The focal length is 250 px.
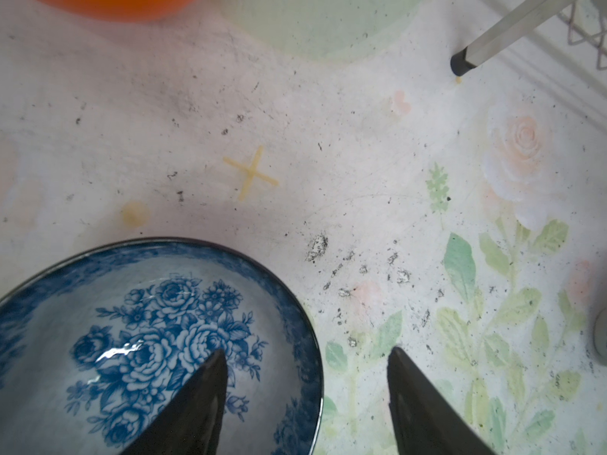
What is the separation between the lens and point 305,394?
112mm

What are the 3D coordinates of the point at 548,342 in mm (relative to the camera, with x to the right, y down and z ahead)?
(230, 100, 238)

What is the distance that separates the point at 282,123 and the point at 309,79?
0.03 meters

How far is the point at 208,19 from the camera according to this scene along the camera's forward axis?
14.0 cm

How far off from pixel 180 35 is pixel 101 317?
137 millimetres

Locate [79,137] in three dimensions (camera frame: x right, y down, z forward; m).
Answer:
(-0.108, -0.041, 0.125)

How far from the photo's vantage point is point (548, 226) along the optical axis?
0.23 meters

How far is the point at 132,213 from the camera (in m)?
0.13

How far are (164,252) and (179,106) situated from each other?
8.4 centimetres

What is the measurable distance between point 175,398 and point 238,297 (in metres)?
0.06

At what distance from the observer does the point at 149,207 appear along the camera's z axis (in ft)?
0.44

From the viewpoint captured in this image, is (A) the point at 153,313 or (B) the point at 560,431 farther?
(B) the point at 560,431

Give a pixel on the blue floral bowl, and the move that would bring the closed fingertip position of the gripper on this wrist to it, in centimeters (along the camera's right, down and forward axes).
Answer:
[142, 315], offset (-7.8, -0.9, 3.0)

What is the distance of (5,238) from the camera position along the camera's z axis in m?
0.12

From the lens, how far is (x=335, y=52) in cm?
16.4

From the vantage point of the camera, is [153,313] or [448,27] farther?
[448,27]

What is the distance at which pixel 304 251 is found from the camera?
16.1 centimetres

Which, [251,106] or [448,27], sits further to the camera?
[448,27]
